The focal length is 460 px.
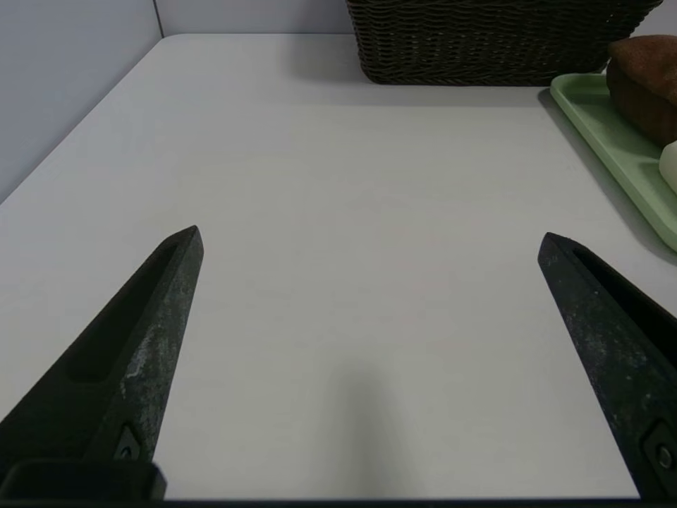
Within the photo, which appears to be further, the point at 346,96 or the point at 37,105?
the point at 346,96

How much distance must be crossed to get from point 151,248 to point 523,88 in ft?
1.249

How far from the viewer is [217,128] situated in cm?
39.2

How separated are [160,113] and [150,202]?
143 mm

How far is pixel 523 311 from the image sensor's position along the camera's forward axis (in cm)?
23.7

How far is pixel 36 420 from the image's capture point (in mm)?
65

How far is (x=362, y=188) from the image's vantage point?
1.058 feet

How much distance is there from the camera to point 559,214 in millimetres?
297

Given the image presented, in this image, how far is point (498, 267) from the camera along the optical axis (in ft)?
0.858

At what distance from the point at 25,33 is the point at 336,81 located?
0.872 feet

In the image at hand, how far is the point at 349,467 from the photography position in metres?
0.178

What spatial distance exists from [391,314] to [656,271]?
0.157 metres

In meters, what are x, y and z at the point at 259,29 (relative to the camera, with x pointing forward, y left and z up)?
(0.579, 0.101, 0.287)

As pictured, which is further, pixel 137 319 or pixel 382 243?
pixel 382 243

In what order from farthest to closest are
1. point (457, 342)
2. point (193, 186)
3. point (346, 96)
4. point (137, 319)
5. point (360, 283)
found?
point (346, 96) → point (193, 186) → point (360, 283) → point (457, 342) → point (137, 319)

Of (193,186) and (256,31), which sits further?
(256,31)

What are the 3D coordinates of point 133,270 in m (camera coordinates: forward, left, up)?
(0.261, 0.119, -0.010)

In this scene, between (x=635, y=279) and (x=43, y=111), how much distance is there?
43.8 centimetres

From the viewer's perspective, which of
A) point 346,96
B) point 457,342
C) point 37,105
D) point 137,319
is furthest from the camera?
point 346,96

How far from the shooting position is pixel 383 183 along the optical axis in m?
0.325

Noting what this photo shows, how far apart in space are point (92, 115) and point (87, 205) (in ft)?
0.495

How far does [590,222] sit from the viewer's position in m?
0.292

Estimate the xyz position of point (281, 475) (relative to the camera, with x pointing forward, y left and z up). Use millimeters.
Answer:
(175, 22, -86)
